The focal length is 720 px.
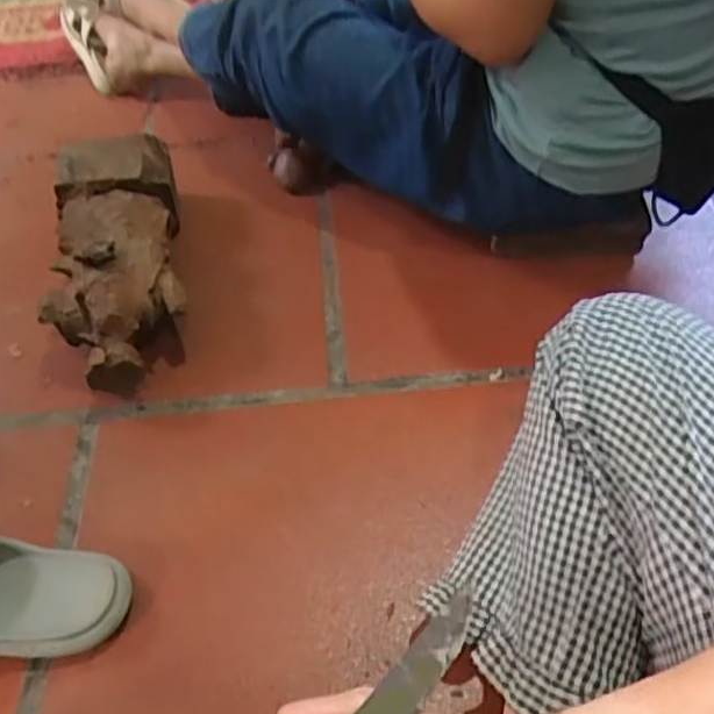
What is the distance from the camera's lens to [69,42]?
1199mm

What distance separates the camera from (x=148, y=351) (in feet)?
2.59

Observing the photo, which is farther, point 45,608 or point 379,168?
point 379,168

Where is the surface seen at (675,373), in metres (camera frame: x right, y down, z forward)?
(0.211, 0.011, 0.479)

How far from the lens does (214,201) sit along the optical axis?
0.99m

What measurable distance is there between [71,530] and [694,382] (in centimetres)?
53.0

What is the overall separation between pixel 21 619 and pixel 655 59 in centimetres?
71.1

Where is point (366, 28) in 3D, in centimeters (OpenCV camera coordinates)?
(1.1, -36.9, 81.3)

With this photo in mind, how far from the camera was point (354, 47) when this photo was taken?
0.81 metres

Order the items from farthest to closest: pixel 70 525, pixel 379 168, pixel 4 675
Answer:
pixel 379 168 > pixel 70 525 > pixel 4 675

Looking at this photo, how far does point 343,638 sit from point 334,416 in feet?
0.73

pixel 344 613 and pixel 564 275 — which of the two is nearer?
pixel 344 613

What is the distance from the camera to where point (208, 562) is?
62.4cm

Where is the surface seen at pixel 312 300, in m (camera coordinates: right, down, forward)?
(-0.054, -0.068, 0.873)

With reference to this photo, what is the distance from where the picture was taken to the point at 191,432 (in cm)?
72.2

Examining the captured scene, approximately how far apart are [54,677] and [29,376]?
1.111ft

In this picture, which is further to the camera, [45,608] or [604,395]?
[45,608]

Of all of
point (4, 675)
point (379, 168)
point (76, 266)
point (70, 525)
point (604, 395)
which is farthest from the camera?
point (379, 168)

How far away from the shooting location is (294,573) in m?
0.62

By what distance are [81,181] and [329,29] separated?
1.117 ft

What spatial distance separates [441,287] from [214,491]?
359 millimetres

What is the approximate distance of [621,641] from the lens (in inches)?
18.32

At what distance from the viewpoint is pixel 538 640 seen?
0.47 metres
